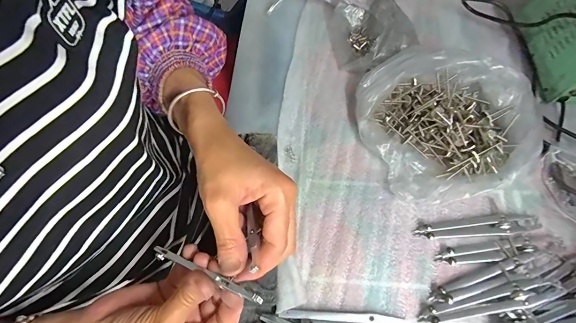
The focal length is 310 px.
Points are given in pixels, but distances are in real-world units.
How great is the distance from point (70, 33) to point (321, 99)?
0.272m

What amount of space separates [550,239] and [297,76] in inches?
13.15

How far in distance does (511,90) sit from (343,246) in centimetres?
26.1

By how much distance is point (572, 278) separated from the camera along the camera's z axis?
29.9cm

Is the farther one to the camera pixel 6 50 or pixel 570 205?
pixel 570 205

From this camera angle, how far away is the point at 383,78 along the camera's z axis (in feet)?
1.203

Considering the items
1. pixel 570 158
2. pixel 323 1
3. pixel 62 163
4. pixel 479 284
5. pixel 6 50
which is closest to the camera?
pixel 6 50

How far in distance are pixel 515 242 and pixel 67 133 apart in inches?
16.01

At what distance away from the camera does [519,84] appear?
35.4 centimetres

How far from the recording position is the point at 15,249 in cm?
20.4

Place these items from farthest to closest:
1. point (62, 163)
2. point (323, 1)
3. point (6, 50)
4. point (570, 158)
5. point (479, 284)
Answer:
point (323, 1), point (570, 158), point (479, 284), point (62, 163), point (6, 50)

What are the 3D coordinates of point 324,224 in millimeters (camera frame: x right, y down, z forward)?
(39, 67, 335)

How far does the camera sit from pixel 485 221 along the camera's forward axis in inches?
13.08

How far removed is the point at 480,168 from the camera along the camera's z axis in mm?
339

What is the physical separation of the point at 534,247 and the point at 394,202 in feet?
0.460

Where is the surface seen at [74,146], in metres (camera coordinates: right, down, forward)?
(-0.145, -0.010, 0.213)

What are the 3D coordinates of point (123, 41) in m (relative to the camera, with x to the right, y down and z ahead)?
(-0.120, -0.087, 0.229)

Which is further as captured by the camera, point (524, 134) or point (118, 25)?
point (524, 134)

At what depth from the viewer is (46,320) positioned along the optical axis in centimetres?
24.0

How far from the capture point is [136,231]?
33.7cm

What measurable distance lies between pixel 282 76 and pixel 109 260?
0.953 feet

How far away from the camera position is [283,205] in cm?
22.7
